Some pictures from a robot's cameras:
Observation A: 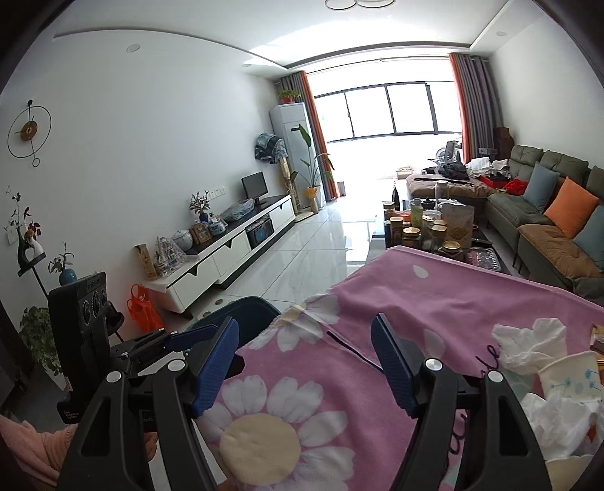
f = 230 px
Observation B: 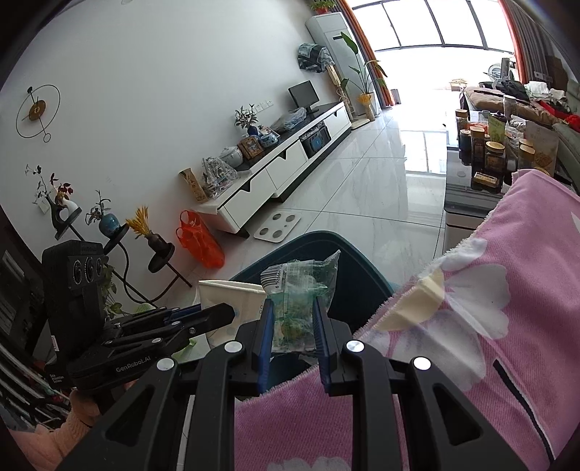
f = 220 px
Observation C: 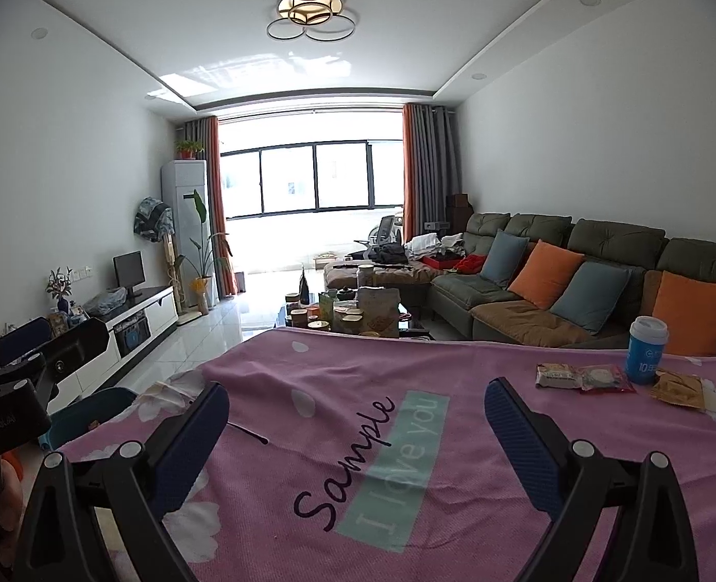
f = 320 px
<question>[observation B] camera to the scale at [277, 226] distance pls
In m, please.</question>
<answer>1.52</answer>
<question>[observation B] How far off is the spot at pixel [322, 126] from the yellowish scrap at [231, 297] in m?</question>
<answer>2.15</answer>
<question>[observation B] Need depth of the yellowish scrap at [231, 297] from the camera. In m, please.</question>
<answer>0.17</answer>
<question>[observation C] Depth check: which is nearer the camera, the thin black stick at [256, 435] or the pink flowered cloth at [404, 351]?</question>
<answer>thin black stick</answer>
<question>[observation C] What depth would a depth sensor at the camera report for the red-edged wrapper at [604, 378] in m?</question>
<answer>0.28</answer>
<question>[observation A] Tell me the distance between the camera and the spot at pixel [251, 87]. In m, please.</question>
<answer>2.52</answer>
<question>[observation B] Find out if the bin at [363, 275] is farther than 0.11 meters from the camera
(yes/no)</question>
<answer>yes</answer>
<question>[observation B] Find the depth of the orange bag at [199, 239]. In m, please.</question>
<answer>1.34</answer>
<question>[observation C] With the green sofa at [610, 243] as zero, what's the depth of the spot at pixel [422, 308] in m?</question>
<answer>1.23</answer>
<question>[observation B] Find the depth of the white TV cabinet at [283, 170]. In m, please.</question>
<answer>1.68</answer>
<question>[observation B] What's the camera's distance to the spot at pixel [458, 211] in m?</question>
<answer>0.53</answer>
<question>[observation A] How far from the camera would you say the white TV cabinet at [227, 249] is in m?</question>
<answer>1.88</answer>
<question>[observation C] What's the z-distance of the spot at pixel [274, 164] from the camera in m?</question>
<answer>4.66</answer>
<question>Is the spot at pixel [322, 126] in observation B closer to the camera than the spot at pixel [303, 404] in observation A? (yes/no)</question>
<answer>no</answer>
